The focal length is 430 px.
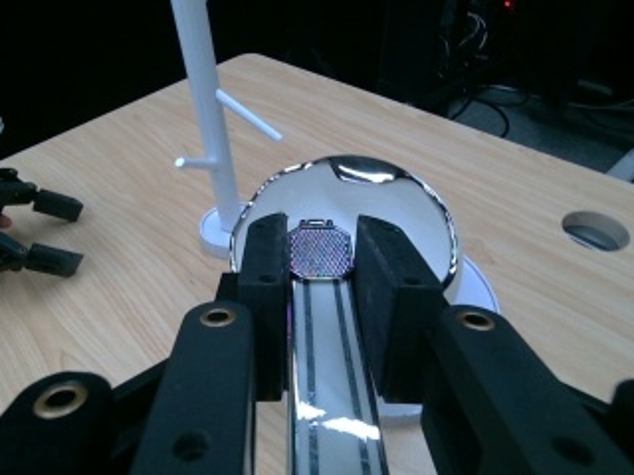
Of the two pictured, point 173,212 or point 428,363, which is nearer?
point 428,363

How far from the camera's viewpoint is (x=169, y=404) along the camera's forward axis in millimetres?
52

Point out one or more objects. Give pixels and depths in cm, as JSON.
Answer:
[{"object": "post", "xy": [205, 109], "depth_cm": 29.2}, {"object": "strip", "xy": [317, 335], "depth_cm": 8.7}, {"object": "bowl", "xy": [363, 187], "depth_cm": 25.0}]

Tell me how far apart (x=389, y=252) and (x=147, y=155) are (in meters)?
0.459

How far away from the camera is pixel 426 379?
3.13 inches

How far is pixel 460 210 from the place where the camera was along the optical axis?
1.314 ft

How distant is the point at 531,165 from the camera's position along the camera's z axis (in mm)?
445

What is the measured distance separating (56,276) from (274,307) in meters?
0.353

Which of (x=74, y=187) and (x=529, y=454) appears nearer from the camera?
(x=529, y=454)

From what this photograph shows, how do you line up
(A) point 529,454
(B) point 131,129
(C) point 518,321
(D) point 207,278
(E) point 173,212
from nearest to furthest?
(A) point 529,454, (C) point 518,321, (D) point 207,278, (E) point 173,212, (B) point 131,129

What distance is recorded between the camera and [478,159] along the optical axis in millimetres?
455

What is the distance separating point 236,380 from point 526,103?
2.008 m

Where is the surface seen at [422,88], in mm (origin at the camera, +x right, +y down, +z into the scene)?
(368, -525, 1535)

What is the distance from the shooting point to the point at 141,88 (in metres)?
0.989

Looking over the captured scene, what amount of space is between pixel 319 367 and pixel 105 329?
289 millimetres

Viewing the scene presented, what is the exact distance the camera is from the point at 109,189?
0.441 metres

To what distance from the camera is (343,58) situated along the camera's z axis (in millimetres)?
1503

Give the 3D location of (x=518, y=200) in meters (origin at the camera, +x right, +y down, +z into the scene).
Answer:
(0.184, -0.034, 0.408)
